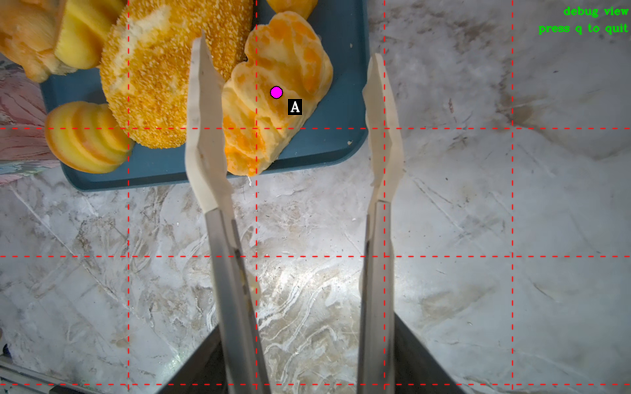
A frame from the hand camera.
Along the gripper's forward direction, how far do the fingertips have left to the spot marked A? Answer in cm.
About 9.5 cm
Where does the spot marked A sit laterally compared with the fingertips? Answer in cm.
Left: 2.0 cm
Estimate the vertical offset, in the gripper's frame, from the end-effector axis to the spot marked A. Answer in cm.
Up: 7.8 cm
